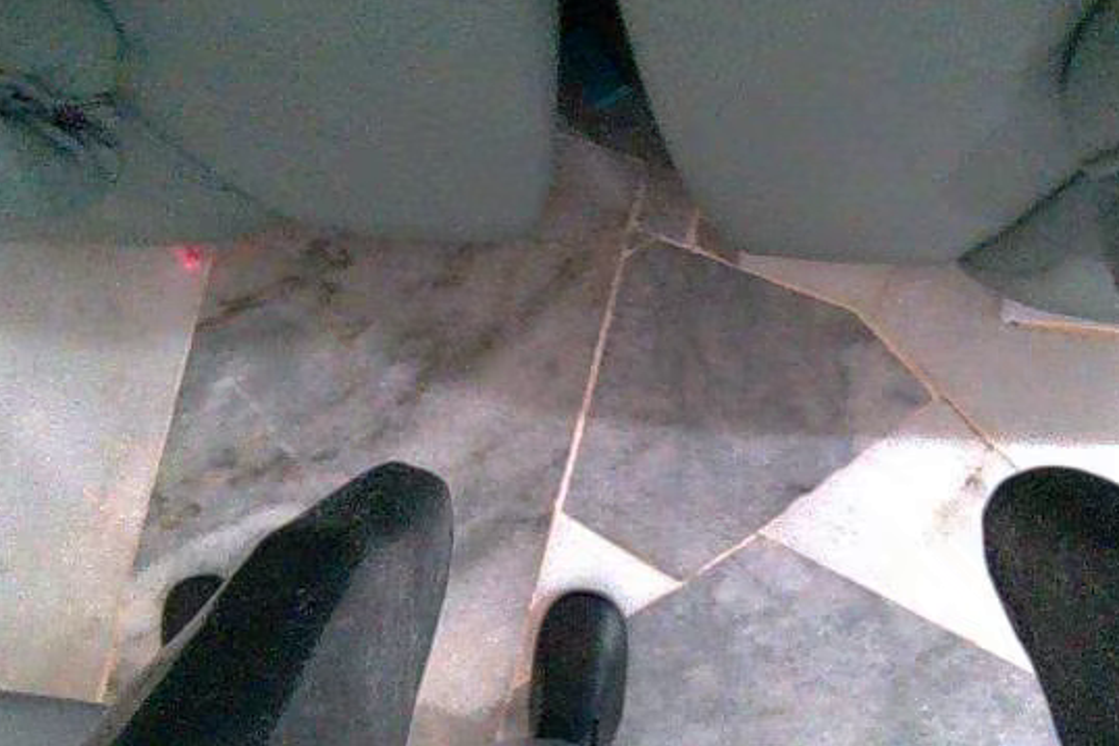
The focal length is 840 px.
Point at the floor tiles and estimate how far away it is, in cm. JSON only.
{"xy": [733, 389], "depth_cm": 63.2}
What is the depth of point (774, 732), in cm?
61.9
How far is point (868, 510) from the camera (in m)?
0.624
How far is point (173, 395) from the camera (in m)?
0.645
